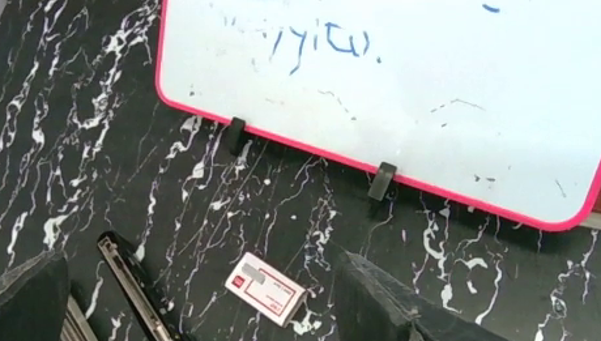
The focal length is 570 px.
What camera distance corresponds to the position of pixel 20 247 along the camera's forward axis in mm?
618

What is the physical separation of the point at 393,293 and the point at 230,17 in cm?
46.5

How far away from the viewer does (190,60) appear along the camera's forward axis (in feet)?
1.874

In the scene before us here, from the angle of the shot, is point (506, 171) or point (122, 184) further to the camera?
point (122, 184)

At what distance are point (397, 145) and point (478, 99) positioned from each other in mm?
70

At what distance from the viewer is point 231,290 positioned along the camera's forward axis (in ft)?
1.681

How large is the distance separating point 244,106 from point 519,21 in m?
0.244

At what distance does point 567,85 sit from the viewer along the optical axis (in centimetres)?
40.5

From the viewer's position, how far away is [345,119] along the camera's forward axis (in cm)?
49.1

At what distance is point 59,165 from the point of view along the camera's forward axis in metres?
0.652

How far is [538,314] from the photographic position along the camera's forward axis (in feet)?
1.475

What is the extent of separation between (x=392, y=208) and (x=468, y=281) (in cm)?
8.9

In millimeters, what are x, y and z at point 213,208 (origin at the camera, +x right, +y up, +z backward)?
(-89, -39, -568)

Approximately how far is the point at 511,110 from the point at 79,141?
47.6 cm

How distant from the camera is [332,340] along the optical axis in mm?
480

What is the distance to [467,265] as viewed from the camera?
0.478m

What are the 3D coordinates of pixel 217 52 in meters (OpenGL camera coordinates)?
(-0.082, 0.114, -0.551)

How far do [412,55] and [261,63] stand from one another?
0.141 meters

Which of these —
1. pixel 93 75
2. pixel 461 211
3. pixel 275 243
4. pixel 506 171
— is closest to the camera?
pixel 506 171

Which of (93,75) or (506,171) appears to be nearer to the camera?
(506,171)

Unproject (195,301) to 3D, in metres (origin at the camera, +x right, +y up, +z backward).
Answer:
(-0.101, -0.125, -0.529)

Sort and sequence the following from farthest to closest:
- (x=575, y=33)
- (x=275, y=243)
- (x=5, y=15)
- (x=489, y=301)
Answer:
(x=5, y=15), (x=275, y=243), (x=489, y=301), (x=575, y=33)

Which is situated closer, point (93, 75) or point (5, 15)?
point (93, 75)
